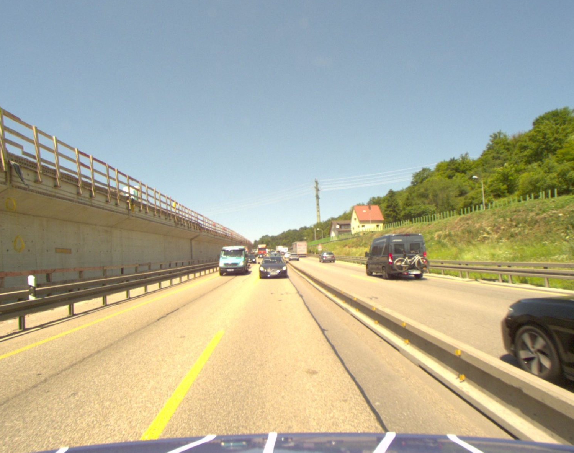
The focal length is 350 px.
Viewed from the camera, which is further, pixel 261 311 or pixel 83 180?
pixel 83 180

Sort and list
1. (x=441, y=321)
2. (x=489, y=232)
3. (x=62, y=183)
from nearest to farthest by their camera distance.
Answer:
(x=441, y=321), (x=62, y=183), (x=489, y=232)

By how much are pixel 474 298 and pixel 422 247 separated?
20.0 feet

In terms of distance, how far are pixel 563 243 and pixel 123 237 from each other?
103 feet

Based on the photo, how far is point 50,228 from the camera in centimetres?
1480

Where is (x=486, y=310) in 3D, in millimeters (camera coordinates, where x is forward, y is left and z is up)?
(9371, -5305, -2268)

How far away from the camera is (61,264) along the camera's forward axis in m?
15.3

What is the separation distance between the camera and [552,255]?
25.4 meters

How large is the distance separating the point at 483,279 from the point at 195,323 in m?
15.1

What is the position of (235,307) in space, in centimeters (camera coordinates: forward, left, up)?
(1093, 169, -263)

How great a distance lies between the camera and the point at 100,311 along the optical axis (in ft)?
35.5

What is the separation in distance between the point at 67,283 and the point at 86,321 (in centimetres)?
507

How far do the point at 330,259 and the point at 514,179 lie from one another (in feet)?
121

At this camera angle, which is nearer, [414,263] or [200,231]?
[414,263]

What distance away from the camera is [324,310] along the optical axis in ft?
32.4

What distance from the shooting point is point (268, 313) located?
964cm

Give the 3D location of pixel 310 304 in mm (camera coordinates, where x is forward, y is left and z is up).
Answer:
(11174, -743, -2564)

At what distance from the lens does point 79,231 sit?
1702cm

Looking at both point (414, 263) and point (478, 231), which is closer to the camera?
point (414, 263)

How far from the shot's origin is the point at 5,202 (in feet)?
37.3

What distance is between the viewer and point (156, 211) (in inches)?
983

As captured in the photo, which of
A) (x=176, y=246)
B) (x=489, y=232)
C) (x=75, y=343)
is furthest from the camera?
(x=489, y=232)

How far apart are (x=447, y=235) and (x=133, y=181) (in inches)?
1480
